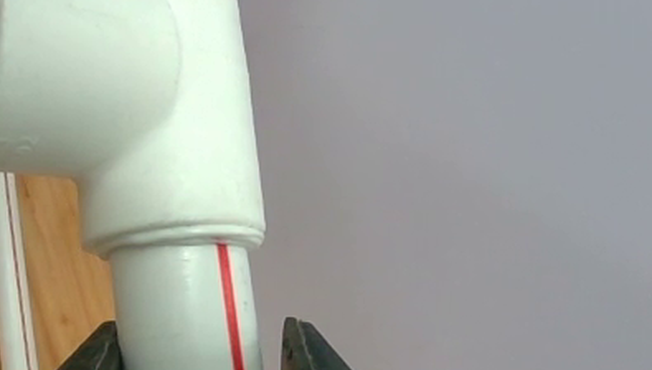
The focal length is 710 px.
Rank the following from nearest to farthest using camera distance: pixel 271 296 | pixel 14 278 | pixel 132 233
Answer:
pixel 132 233 < pixel 14 278 < pixel 271 296

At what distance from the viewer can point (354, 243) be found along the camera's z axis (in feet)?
1.79

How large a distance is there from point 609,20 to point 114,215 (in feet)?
1.31

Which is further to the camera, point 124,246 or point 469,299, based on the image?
point 469,299

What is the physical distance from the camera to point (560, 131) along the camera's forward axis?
0.47m

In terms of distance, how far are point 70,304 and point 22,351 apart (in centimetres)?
7.3

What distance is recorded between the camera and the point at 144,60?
4.35 inches

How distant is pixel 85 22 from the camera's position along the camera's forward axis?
102mm

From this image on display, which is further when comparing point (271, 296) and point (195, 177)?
point (271, 296)

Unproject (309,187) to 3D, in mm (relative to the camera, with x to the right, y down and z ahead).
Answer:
(-15, 3, 558)

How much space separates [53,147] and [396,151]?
42.5 centimetres

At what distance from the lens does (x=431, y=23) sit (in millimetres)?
495

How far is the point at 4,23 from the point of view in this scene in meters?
0.09

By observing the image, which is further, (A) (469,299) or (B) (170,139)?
(A) (469,299)

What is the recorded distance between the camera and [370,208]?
1.753 feet

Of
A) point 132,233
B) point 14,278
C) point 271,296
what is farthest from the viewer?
point 271,296

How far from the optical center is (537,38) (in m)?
0.47

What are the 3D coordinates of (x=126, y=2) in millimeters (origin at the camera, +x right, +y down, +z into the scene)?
(-31, -28, 110)

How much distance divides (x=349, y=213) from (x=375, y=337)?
9.7 centimetres

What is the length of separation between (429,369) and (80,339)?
27.2 centimetres

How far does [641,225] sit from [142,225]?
0.40 m

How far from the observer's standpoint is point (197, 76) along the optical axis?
0.392ft

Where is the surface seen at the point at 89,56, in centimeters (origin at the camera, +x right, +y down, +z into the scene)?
(-3.5, -1.9, 10.2)
